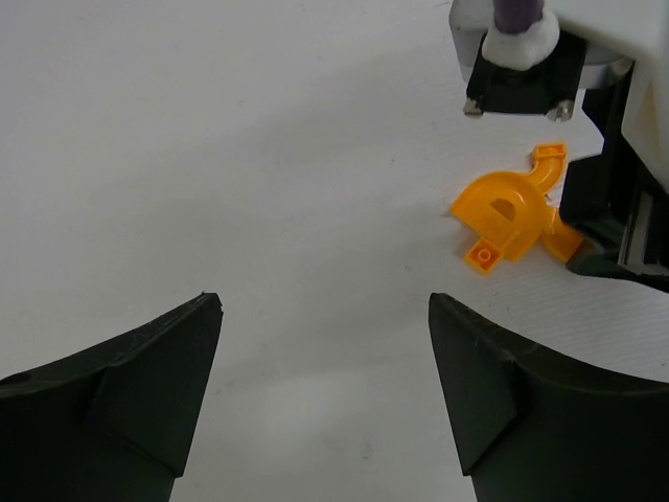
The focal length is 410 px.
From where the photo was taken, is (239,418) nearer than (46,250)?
Yes

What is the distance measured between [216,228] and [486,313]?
0.578 ft

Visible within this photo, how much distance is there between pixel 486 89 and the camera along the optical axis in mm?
100

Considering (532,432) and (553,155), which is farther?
(553,155)

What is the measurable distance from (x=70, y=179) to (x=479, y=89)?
30.9 centimetres

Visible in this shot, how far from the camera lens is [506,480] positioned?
0.082 meters

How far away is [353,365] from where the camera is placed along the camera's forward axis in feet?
0.779

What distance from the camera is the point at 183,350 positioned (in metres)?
0.116

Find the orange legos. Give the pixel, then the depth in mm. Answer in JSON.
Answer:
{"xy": [507, 214], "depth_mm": 228}

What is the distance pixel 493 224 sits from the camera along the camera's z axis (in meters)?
0.227

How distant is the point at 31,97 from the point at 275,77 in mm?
206

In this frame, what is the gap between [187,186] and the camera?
11.07 inches

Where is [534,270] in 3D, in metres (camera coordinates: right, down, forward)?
(0.111, 0.008, 0.228)

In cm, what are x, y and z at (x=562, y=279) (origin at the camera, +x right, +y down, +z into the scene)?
(12.5, 1.3, 22.5)

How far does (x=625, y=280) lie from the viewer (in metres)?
0.219

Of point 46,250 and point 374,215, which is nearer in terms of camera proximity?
point 374,215

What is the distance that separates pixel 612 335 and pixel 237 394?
0.213m

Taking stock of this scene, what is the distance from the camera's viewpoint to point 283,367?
0.245m
